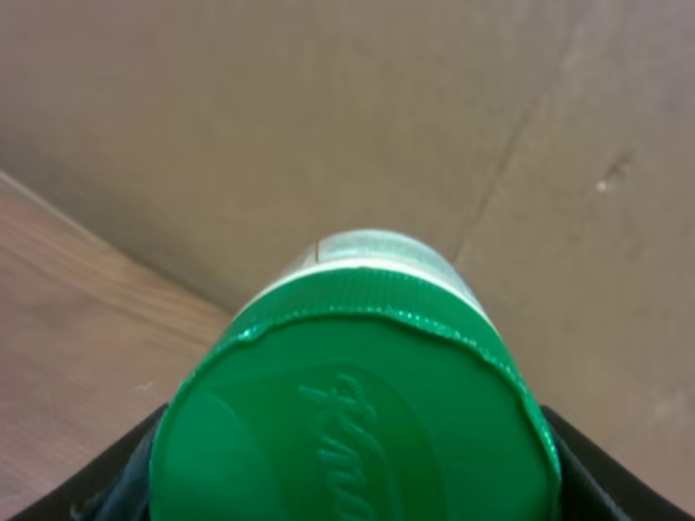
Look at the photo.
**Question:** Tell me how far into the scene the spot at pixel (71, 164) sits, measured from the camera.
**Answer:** 15.7 in

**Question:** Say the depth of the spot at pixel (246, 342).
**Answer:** 2.6 in

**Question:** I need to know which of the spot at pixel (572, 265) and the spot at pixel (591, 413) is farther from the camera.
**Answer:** The spot at pixel (591, 413)

